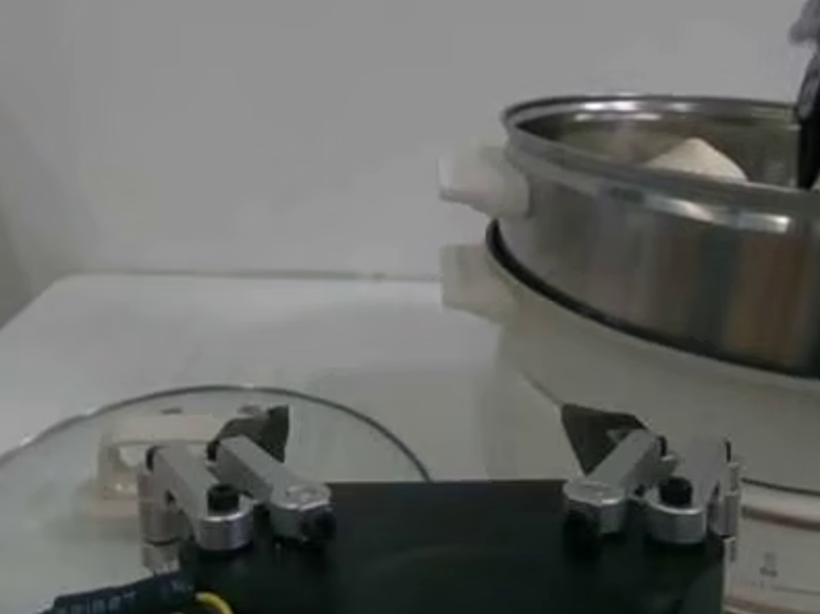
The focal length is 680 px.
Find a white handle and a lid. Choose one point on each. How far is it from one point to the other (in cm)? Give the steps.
White handle: pixel (480, 183), depth ~ 35.1 cm
Lid: pixel (23, 540), depth ~ 36.8 cm
Gap in the image plane ~ 31.2 cm
Depth gap = 36.8 - 35.1 = 1.7 cm
Total distance = sqrt(gap in the image plane**2 + depth gap**2) = sqrt(31.2**2 + 1.7**2) = 31.2 cm
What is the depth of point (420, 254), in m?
0.721
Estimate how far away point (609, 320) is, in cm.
30.5
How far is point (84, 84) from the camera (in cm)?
65.8
